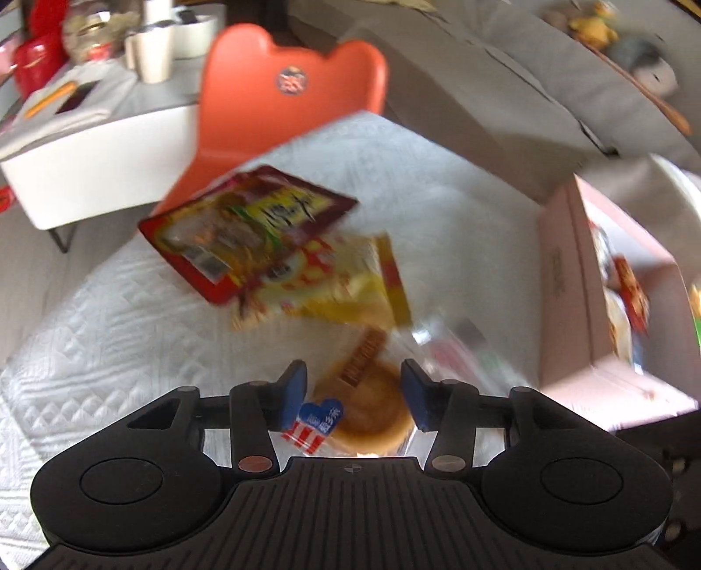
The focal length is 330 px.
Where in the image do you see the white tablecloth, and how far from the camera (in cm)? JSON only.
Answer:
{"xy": [110, 333], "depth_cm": 15.6}

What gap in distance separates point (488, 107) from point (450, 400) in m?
0.798

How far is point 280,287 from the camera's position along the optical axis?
17.5 centimetres

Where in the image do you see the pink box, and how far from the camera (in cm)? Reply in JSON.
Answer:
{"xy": [565, 281], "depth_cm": 21.5}

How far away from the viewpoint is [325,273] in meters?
0.184

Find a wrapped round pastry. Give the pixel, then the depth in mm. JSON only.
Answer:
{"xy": [366, 406], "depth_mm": 139}

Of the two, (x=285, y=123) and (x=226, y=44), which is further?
(x=285, y=123)

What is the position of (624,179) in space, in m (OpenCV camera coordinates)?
(0.453, -0.185, 0.384)

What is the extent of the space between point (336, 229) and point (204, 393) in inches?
5.29

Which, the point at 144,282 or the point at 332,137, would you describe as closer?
the point at 144,282

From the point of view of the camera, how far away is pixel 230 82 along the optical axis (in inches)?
17.89

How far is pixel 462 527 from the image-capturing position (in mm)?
43

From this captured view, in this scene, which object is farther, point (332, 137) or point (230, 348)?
point (332, 137)

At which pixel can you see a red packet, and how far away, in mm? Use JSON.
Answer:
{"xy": [246, 228], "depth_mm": 194}

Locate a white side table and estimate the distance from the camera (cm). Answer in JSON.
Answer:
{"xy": [88, 145], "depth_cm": 45.2}

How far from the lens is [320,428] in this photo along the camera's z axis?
0.429 ft

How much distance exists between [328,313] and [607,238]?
29.8 centimetres

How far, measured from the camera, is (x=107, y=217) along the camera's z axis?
75.1 centimetres

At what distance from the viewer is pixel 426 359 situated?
194mm

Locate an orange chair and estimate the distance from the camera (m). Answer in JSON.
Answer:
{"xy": [289, 101], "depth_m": 0.496}

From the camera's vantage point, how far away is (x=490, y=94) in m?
0.711

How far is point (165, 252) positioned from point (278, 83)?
0.443 metres

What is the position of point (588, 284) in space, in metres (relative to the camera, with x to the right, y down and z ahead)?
(0.163, -0.004, 0.185)
